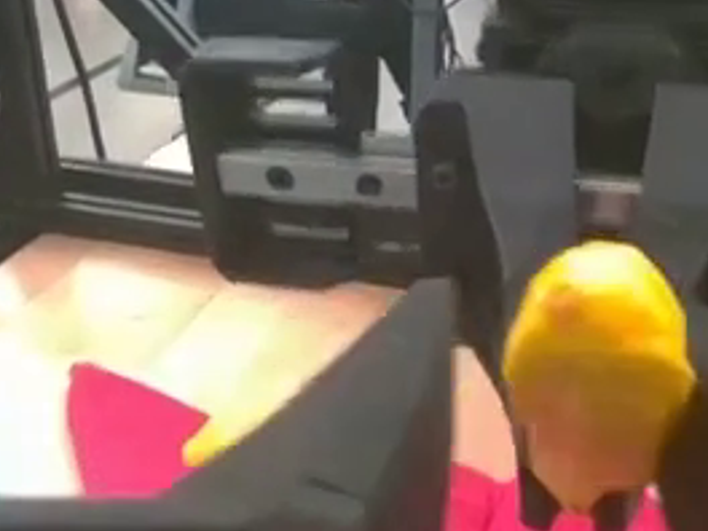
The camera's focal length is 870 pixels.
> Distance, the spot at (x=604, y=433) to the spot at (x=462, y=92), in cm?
~10.3 centimeters
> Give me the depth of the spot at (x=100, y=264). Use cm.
The camera is 54.2 centimeters from the spot at (x=100, y=264).
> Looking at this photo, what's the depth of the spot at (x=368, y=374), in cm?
Somewhere near 8.1 centimeters.
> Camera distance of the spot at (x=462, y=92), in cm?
17.7 centimeters from the camera.
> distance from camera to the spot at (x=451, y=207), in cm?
I'd say 17.8 centimeters.
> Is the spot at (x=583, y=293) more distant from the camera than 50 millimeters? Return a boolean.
True
